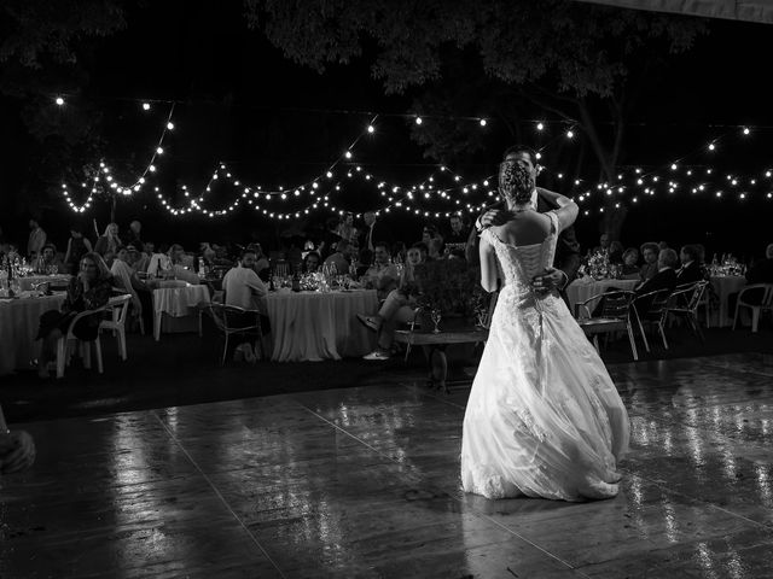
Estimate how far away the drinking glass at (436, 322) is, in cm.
766.8
